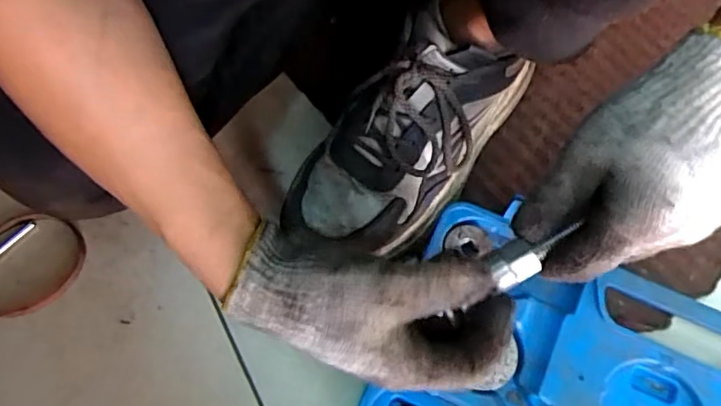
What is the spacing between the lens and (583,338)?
15.85 inches

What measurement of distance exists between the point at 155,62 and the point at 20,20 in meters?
0.07

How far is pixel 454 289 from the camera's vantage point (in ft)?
0.99

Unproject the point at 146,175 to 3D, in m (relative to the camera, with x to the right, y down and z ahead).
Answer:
(-0.108, -0.014, 0.277)

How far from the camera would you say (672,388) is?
1.333 feet

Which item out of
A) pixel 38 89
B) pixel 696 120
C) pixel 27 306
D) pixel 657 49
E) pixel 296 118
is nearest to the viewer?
pixel 38 89

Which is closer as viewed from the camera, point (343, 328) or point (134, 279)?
point (343, 328)

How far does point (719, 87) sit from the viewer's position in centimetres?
29.5

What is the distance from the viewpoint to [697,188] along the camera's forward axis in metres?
0.29

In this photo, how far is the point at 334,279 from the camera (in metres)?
0.28

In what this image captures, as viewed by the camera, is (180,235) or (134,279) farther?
(134,279)

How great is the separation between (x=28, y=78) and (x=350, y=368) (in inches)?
8.63

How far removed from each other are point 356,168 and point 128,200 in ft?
0.54

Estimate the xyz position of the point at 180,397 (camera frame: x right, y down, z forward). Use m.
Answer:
(-0.127, 0.136, 0.387)

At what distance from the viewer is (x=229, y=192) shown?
0.30 meters

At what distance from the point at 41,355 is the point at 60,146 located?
18.9 centimetres

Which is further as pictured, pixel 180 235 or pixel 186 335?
pixel 186 335

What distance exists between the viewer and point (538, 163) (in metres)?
0.48

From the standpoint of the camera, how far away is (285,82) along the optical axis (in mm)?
488

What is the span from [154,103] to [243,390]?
0.21m

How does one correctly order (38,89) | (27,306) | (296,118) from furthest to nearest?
(296,118)
(27,306)
(38,89)

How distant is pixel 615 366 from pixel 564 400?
4.2 centimetres

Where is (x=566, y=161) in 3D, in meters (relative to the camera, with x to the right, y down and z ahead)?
(0.111, -0.022, 0.324)
